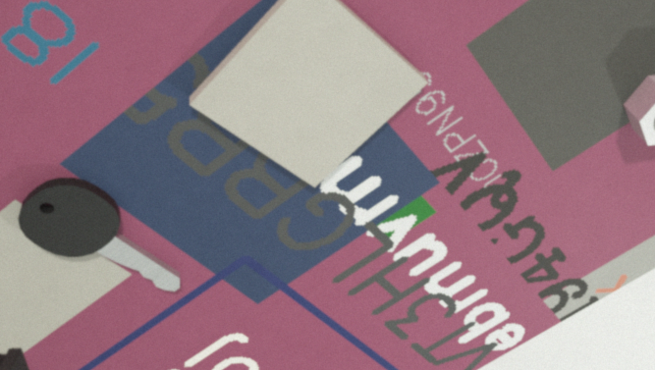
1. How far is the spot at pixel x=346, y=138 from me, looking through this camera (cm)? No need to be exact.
I'd estimate 20 cm.
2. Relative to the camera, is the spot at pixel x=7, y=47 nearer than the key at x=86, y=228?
yes
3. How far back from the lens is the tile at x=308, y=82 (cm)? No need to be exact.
I'd estimate 18 cm.
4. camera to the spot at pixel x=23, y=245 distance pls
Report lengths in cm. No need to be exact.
21 cm.
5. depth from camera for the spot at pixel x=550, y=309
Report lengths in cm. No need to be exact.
The camera is 27 cm from the spot at pixel x=550, y=309.
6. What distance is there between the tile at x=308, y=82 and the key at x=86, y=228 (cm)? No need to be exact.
It's about 8 cm.
